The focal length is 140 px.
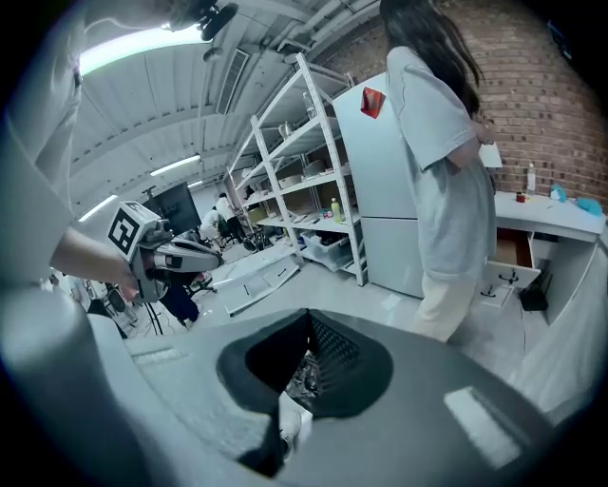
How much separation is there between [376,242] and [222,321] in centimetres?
176.1

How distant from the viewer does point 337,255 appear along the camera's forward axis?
4.294 feet

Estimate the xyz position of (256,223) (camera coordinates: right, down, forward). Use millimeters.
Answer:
(-1007, -332, 2762)

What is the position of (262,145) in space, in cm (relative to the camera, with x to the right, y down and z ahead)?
(-52.6, -111.1, 146.9)

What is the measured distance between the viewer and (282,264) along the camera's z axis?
1.691 metres

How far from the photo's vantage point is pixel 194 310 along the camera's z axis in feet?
4.852

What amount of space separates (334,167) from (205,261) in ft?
3.176

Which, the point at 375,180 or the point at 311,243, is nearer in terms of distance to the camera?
the point at 375,180

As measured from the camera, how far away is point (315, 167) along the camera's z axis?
163.9 cm

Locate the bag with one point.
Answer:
(306, 373)

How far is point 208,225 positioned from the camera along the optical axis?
345.7 cm

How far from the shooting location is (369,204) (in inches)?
36.52

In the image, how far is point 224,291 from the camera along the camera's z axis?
1.318 m

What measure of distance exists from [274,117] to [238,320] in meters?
2.226

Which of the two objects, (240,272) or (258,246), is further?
(258,246)

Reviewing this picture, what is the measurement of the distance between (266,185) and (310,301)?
2.812 meters

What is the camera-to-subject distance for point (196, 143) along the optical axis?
2.554 m

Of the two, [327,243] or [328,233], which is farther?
[328,233]
